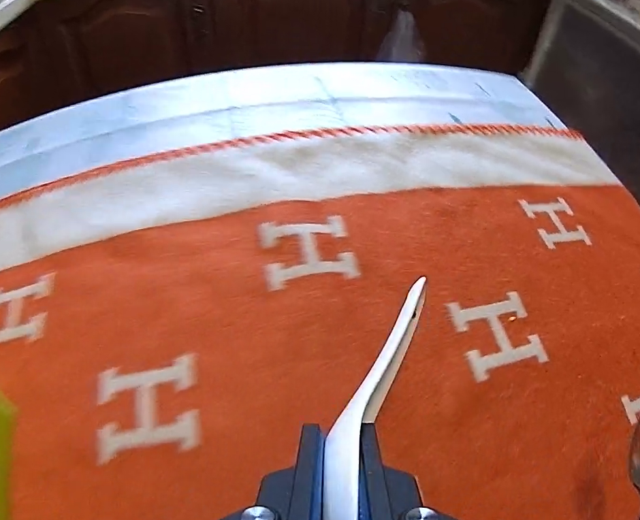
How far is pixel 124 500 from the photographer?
0.450 ft

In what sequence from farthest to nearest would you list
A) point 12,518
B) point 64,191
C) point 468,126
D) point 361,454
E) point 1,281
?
point 468,126 > point 64,191 > point 1,281 > point 12,518 > point 361,454

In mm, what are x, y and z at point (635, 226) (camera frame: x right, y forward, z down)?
(254, 270, -40)

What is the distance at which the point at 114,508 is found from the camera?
0.134 meters

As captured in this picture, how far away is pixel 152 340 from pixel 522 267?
0.677ft

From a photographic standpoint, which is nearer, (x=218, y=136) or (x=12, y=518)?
(x=12, y=518)

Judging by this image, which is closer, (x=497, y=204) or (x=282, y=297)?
(x=282, y=297)

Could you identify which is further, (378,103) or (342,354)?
(378,103)

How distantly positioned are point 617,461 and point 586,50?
0.860m

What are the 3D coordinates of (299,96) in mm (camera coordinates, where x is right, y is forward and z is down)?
(-17, 342, -142)

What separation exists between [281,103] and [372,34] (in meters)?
0.618

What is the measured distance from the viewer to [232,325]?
0.193 m

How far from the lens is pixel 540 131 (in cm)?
33.7

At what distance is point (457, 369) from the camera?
183mm

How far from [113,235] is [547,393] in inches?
9.95

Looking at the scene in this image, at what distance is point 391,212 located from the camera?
9.69 inches

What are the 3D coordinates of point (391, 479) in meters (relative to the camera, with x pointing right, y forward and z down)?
(0.017, 0.087, 0.051)

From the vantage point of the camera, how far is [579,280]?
8.85 inches

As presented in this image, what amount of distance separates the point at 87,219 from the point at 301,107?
18.7 centimetres

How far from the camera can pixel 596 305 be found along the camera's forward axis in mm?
214

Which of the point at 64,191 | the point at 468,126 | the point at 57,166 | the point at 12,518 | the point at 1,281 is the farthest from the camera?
the point at 468,126

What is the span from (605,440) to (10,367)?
0.310 metres

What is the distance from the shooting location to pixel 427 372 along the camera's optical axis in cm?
18.2
